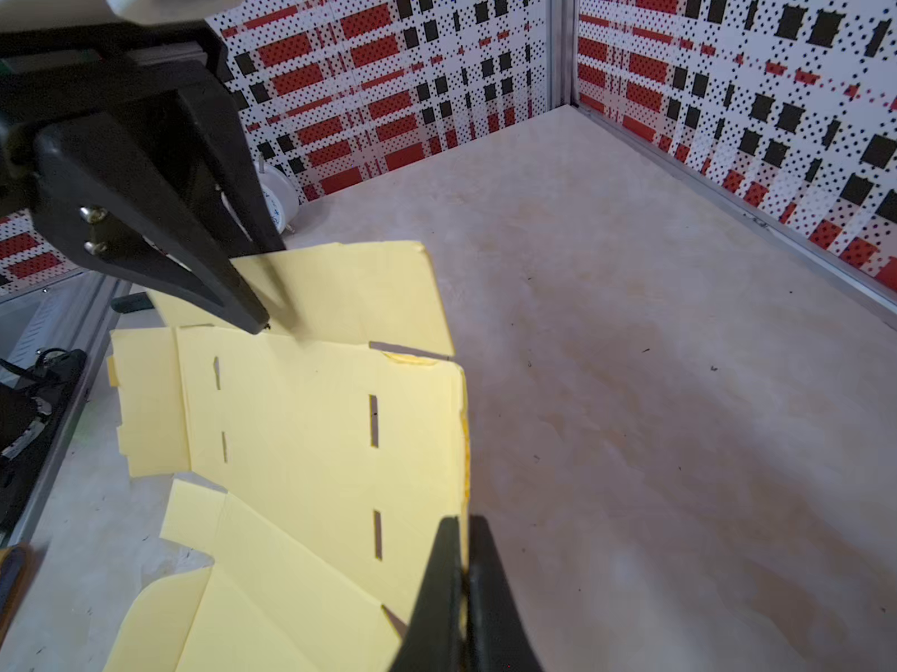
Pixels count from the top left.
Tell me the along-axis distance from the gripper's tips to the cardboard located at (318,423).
6.4 cm
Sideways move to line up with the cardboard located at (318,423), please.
5.6 cm left
